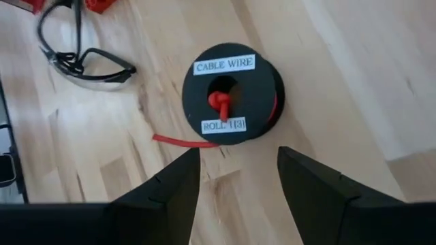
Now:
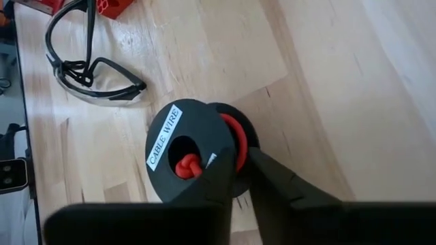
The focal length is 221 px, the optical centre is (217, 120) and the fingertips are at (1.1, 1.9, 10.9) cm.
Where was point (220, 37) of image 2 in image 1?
[198, 24]
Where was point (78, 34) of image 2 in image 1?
[64, 29]
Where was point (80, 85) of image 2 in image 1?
[73, 73]
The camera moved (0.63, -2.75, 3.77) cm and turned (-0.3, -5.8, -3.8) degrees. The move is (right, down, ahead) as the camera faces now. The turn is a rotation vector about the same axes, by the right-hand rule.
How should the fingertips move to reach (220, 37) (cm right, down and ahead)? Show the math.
Same point in image 1: (198, 24)
Lens distortion: small, but the point shifts too little to triangulate reliably
Depth by eye ≈ 15.3 cm
Right of the camera = (x − centre x) × depth ÷ focal length = (220 − 217) × 15.3 ÷ 221 = 0.2 cm
Down from the camera = (y − centre y) × depth ÷ focal length = (37 − 120) × 15.3 ÷ 221 = -5.7 cm
Offset = (right, down, depth) − fingertips = (0.2, -5.7, 15.3) − (1.1, 1.9, 10.9) = (-0.9, -7.6, 4.4) cm
If I closed now, would that point be between the fingertips? no
